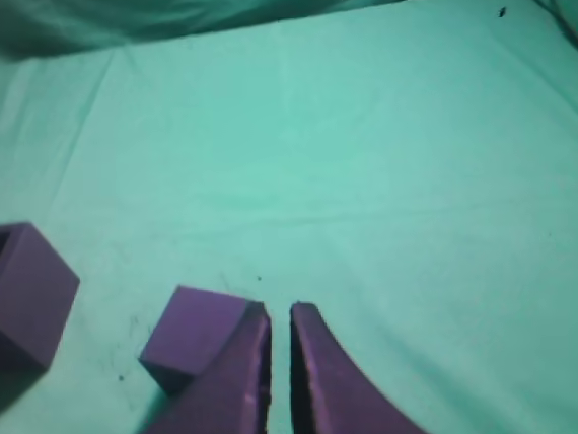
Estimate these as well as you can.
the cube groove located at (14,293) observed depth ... 33.3 centimetres
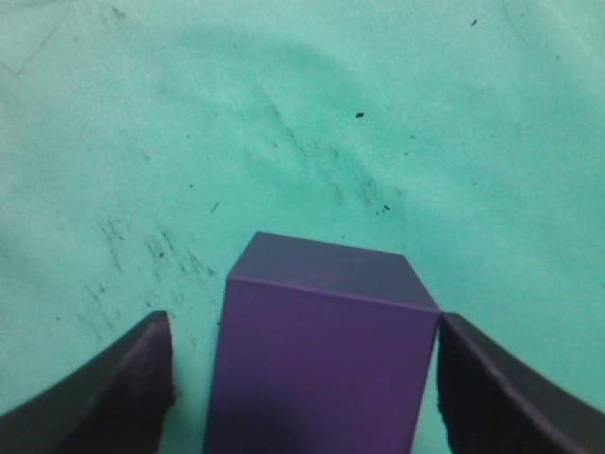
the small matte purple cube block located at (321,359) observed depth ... 12.0 centimetres
